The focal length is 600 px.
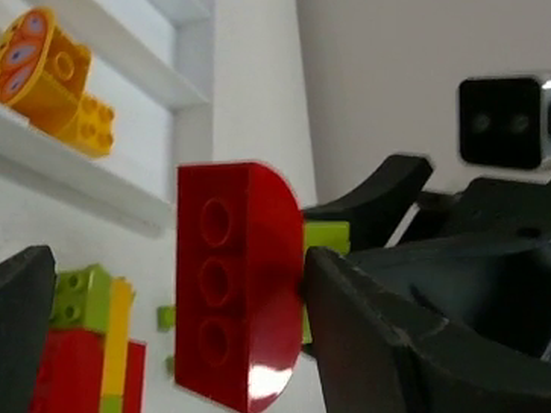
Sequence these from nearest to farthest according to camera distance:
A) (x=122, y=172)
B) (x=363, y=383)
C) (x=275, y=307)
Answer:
1. (x=363, y=383)
2. (x=275, y=307)
3. (x=122, y=172)

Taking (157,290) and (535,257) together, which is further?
(157,290)

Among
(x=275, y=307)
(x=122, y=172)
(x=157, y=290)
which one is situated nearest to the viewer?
(x=275, y=307)

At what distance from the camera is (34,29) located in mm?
286

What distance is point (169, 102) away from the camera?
1.499 ft

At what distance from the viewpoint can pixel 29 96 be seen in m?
0.269

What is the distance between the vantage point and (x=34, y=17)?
0.954 feet

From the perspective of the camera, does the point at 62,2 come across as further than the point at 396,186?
Yes

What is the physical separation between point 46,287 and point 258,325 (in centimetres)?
5.2

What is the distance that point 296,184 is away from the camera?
73.8 cm

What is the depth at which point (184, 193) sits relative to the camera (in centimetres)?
15.9

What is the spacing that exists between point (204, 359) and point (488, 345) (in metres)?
0.083

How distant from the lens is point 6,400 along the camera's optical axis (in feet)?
0.356

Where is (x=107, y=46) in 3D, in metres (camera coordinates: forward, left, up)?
(0.380, 0.111, 0.106)

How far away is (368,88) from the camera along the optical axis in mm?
831

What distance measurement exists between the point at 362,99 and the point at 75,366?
628mm

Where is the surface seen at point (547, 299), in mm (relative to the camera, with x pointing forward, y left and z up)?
(204, -88, -30)

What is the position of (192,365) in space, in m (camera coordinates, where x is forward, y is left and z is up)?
(0.157, 0.022, -0.042)

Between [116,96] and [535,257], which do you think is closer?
[535,257]

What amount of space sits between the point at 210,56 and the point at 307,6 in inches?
17.80

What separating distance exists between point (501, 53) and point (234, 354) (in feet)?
2.368

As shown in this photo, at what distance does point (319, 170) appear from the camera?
2.761 feet

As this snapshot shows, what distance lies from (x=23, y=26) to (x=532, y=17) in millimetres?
659
